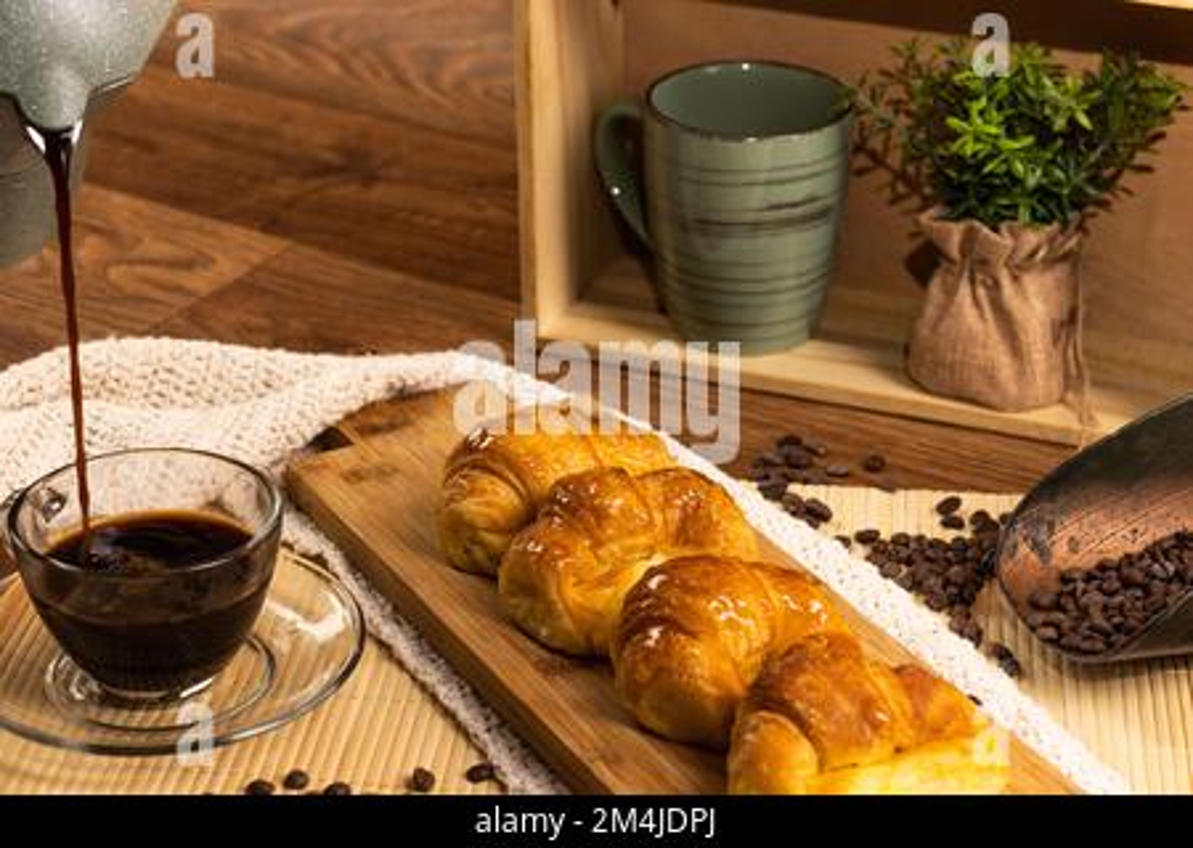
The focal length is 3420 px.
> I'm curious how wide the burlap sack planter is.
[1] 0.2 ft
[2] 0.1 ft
[1]
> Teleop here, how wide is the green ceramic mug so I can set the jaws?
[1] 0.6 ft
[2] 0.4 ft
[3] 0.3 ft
[3]
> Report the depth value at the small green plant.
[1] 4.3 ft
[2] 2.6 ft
[1]
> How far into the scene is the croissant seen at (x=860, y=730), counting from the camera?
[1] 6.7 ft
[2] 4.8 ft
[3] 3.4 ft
[3]
